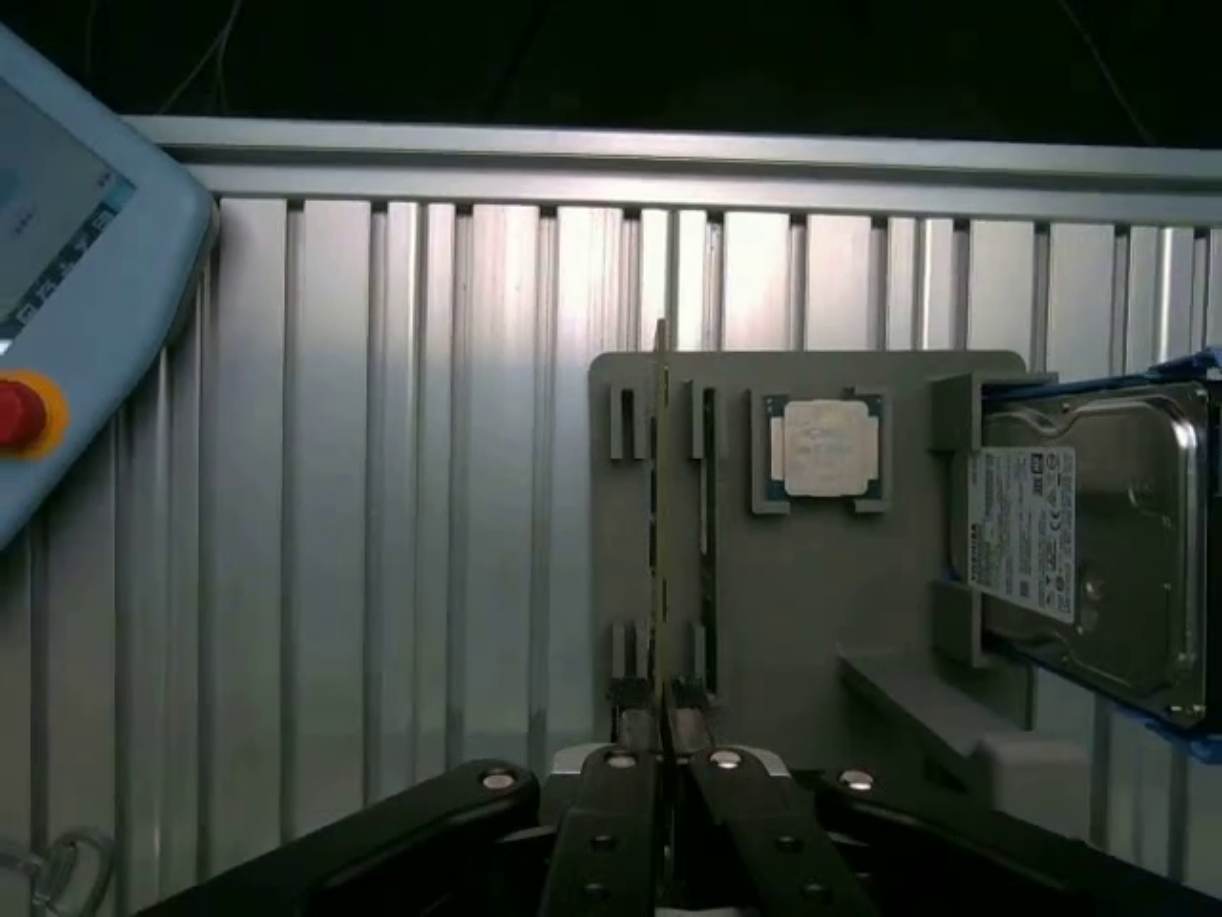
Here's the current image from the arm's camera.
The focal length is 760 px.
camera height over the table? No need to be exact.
356 millimetres
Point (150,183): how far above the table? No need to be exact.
36 millimetres
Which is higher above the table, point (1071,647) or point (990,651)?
point (1071,647)
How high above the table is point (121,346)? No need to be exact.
39 millimetres
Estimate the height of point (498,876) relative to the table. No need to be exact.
259 millimetres
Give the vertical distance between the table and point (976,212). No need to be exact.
0 millimetres
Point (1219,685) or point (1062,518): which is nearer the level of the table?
point (1062,518)
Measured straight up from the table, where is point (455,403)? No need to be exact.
0 millimetres
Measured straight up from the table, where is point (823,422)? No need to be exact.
18 millimetres
